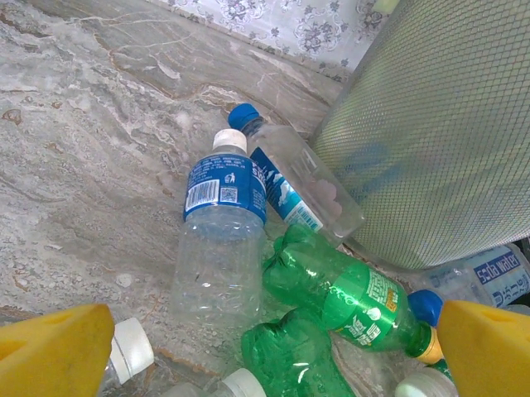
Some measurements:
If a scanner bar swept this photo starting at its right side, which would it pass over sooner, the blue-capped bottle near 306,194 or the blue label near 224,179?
the blue-capped bottle
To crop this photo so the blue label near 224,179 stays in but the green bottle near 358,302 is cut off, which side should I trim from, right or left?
right
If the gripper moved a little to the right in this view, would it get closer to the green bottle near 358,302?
yes
